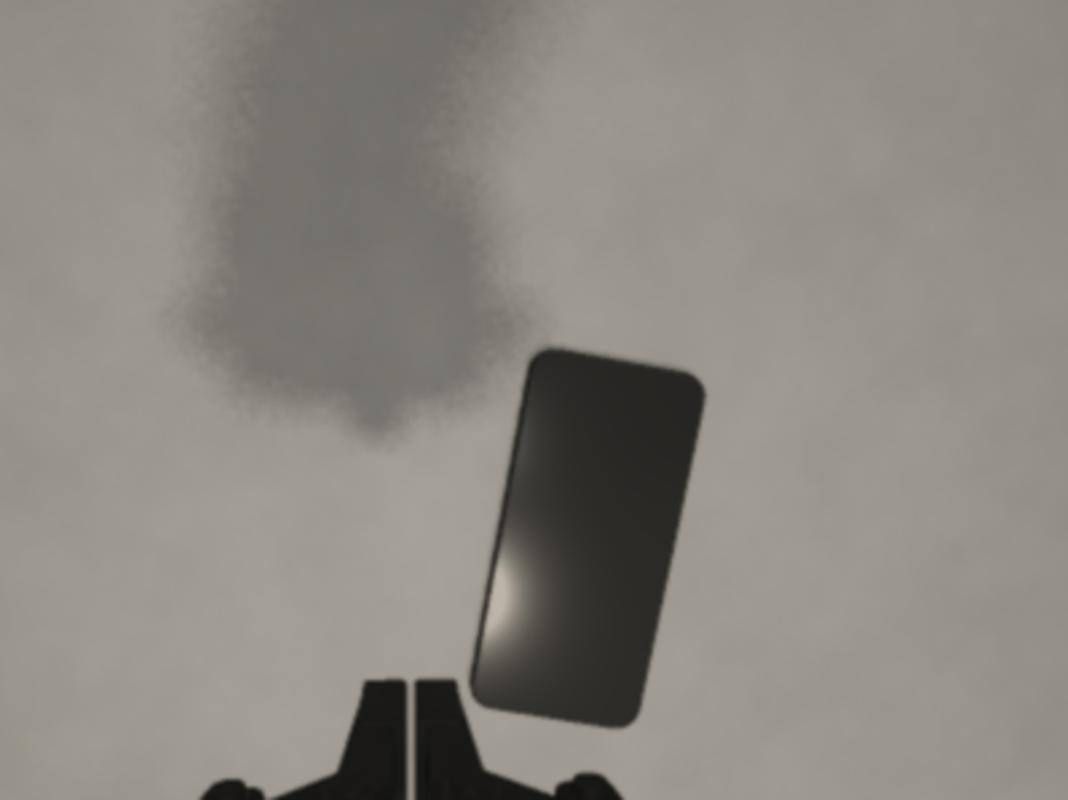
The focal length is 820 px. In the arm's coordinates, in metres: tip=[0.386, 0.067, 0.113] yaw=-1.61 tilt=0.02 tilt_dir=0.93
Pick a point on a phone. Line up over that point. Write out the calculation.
Phone: at (584, 539)
Going straight down, the gripper lands at: (417, 546)
Gap right in the picture: about 0.068 m
Gap up in the picture: about 0.004 m
Picture right, in the arm's axes = (cos(yaw), sin(yaw)) = (cos(-1.61), sin(-1.61)) = (-0.039, -0.999)
Picture up, in the arm's axes = (-sin(yaw), cos(yaw)) = (0.999, -0.039)
Move = gap right * picture right + gap up * picture up = 0.068 * (-0.039, -0.999) + 0.004 * (0.999, -0.039) = (0.001, -0.068) m
Goal = tip + move = (0.386, 0.067) + (0.001, -0.068) = (0.387, -0.001) m
Length of the move = sqrt(0.001^2 + (-0.068)^2) = 0.068 m
Lined up already (within 0.02 m)? 0.068 >= 0.02, so no
